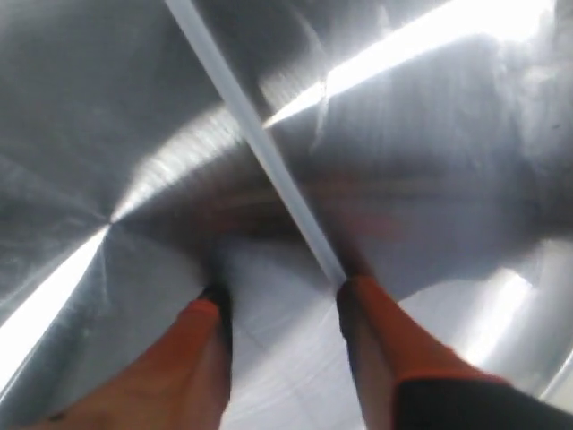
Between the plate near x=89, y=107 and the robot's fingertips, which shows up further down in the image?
the robot's fingertips

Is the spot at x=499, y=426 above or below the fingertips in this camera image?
below

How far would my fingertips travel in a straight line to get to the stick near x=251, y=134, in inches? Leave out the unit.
2.1

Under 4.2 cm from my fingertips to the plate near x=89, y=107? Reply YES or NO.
NO

